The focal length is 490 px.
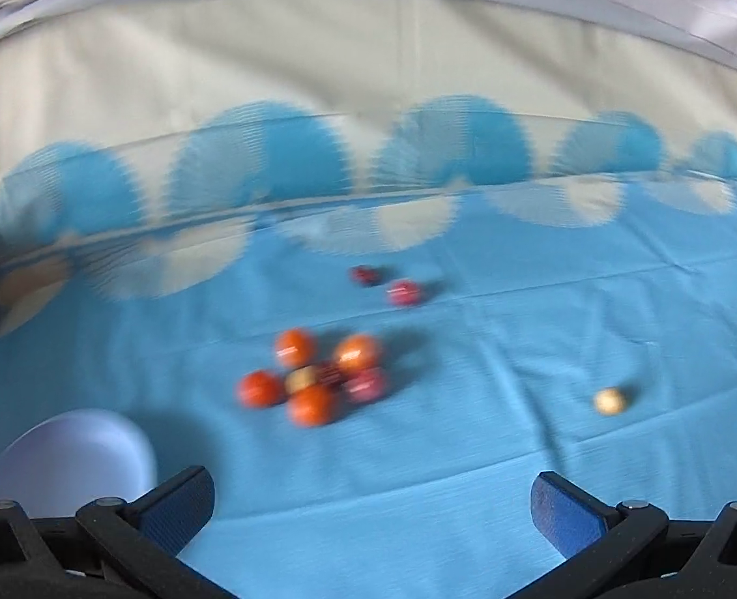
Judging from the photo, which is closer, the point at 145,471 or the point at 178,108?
the point at 145,471

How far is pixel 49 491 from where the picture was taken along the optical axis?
374mm

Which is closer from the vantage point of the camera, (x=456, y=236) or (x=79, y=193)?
(x=79, y=193)

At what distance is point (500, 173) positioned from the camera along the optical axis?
0.74 metres

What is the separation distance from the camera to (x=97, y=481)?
0.39 meters

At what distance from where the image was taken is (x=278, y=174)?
674 millimetres

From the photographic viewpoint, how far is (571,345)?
53.2 centimetres

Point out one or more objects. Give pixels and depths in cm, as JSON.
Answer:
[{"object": "plate", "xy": [72, 455], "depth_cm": 40.1}]

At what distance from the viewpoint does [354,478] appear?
1.325 ft

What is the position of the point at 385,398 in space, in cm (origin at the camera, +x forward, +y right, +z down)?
(48.4, 1.7, 9.9)

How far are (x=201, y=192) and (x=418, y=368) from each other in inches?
15.57

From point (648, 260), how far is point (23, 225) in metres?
0.96

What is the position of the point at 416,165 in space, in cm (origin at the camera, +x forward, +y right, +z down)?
(71.1, 7.0, -20.1)

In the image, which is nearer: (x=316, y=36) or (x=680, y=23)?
(x=316, y=36)

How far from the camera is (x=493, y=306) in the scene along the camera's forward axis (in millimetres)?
605

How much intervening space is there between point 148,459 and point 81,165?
446 mm

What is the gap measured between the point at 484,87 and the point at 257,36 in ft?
1.10

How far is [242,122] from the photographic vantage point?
633mm
